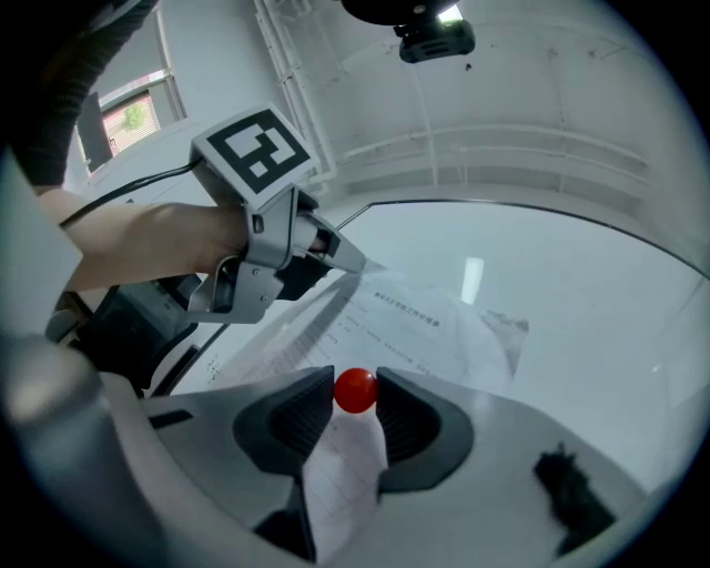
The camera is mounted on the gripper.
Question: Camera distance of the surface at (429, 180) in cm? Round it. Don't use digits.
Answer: one hundred eighty-three centimetres

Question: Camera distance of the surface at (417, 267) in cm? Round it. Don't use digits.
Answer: twenty centimetres

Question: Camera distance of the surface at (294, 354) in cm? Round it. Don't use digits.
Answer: sixteen centimetres

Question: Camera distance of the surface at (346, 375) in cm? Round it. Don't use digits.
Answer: eight centimetres

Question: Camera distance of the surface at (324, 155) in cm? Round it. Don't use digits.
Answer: one hundred seventy-six centimetres

